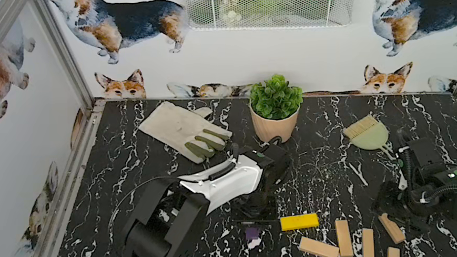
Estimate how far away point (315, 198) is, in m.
1.012
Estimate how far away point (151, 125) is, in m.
1.167
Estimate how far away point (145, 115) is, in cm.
119.9
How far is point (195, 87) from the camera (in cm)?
125.4
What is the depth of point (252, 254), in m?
0.915
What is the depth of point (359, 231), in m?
0.950
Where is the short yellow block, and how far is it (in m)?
(294, 222), 0.957 m
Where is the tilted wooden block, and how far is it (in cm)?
(330, 250), 91.3 cm
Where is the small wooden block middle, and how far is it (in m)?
(367, 235), 0.935 m
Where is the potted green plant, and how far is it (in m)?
(274, 104), 1.034 m
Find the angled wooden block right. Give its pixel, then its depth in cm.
(396, 234), 93.3 cm
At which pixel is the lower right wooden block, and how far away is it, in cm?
(394, 254), 90.8 cm
